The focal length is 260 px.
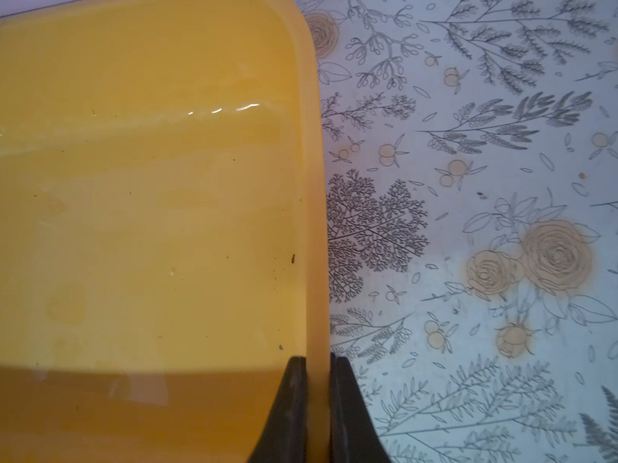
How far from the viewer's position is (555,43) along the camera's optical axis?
176 mm

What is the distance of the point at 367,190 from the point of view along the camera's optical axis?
18.2 cm

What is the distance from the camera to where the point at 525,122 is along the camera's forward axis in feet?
0.57

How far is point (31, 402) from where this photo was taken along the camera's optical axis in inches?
7.30

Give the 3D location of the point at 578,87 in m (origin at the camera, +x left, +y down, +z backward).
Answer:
(-0.182, -0.091, -0.170)

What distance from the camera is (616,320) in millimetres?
154

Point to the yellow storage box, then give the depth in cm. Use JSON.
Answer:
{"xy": [107, 200], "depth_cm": 19.4}

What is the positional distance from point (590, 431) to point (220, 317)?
22.9cm

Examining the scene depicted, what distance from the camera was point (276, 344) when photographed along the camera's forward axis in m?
0.17

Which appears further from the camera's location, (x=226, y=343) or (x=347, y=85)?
(x=347, y=85)

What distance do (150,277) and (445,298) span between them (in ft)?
0.65

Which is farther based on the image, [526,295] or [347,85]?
[347,85]

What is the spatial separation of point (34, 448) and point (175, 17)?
0.27m

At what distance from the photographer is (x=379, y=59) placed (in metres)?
0.19

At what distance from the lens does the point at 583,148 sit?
0.545 ft

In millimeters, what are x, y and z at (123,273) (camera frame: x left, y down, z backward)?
(131, 27, -186)

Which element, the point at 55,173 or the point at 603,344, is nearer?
the point at 603,344

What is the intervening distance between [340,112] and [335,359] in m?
0.16
